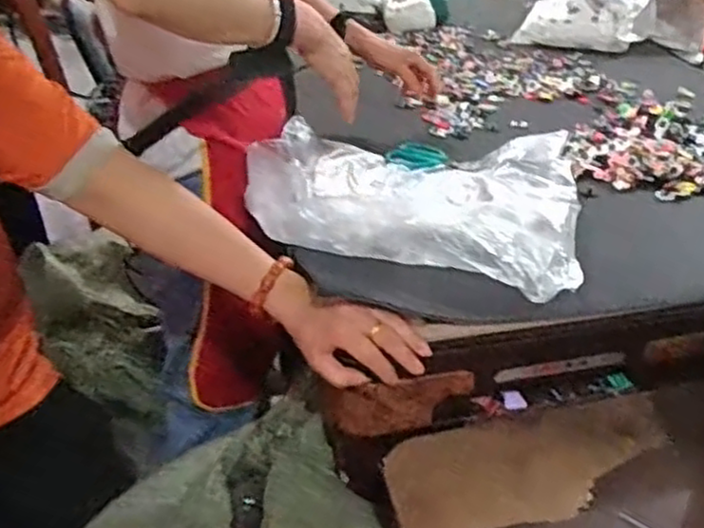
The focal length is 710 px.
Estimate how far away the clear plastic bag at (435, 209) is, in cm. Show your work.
Endpoints: (245, 203), (577, 220)
Actual size ≈ 41.6 cm
Size in pixels = √((577 − 245)² + (220 − 203)²) = 332 px
Depth = focal length × actual size ÷ size in pixels = 710 × 41.6 ÷ 332 = 89.0 cm
